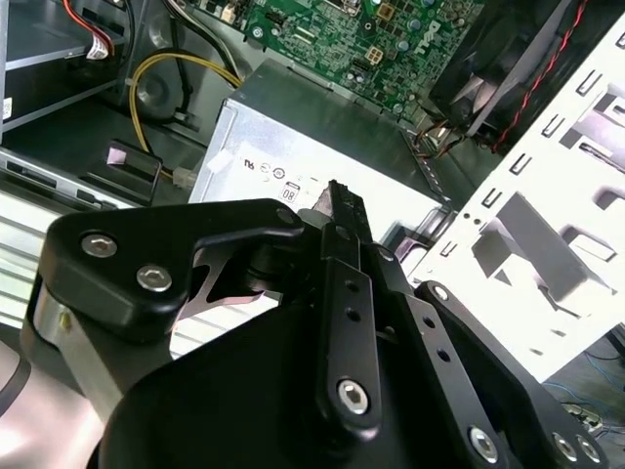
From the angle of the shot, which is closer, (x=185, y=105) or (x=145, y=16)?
(x=145, y=16)

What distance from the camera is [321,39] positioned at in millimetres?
307

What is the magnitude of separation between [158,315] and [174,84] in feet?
1.047

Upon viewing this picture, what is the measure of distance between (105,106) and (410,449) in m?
0.359

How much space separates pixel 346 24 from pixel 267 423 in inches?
12.13

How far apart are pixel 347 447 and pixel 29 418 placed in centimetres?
44.6

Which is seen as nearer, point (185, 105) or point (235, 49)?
point (235, 49)

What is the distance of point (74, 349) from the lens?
73 mm

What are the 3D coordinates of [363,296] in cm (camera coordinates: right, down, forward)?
(1.3, 1.6, 9.3)

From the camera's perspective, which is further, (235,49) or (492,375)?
(235,49)

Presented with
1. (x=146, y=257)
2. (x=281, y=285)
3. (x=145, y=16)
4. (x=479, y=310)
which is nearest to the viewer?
(x=146, y=257)

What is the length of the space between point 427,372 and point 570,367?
2020 mm

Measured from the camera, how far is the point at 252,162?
0.703 ft

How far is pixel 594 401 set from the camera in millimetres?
1795

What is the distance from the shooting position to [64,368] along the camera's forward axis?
0.259 feet

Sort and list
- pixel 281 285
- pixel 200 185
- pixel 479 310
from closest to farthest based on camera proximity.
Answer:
1. pixel 281 285
2. pixel 200 185
3. pixel 479 310

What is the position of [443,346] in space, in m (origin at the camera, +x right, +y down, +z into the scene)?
(0.030, 0.026, 0.087)

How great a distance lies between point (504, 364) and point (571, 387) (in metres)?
2.112

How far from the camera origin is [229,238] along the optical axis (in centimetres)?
9.8

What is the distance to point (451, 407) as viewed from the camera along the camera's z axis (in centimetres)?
6.8

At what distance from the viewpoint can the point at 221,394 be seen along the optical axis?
0.064 m

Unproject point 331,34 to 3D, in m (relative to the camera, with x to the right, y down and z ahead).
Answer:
(0.016, -0.156, 0.304)

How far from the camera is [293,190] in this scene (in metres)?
0.222
